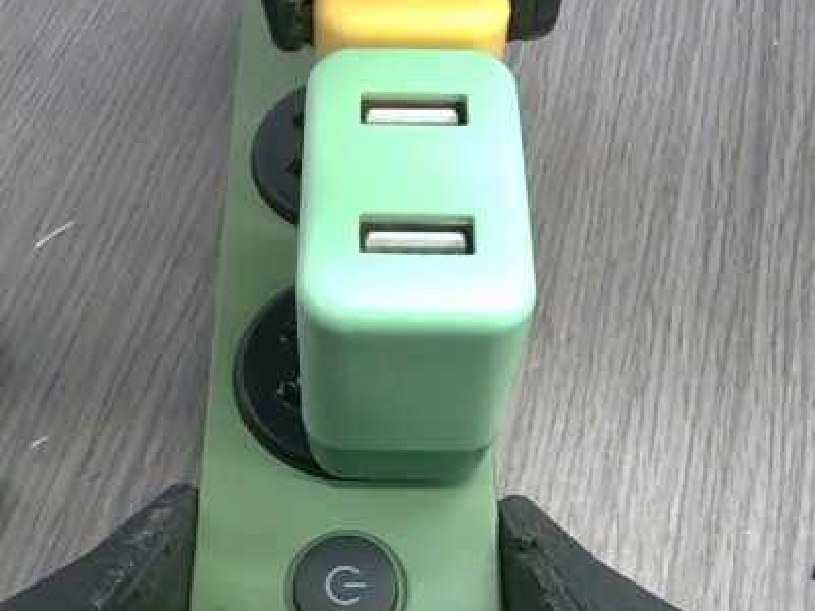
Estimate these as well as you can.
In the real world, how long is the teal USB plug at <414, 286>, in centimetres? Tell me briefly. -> The longest visible dimension of the teal USB plug at <414, 286> is 5.5 centimetres.
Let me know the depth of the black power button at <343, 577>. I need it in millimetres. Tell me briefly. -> From the lens, the black power button at <343, 577> is about 124 millimetres away.
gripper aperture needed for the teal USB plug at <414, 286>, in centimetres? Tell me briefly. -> In reality, the teal USB plug at <414, 286> is 2.5 centimetres wide.
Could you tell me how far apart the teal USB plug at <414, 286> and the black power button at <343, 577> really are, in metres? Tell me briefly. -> The teal USB plug at <414, 286> and the black power button at <343, 577> are 0.049 metres apart.
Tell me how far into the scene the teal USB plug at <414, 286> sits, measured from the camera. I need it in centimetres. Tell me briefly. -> Looking through the camera, the teal USB plug at <414, 286> is about 9.3 centimetres away.
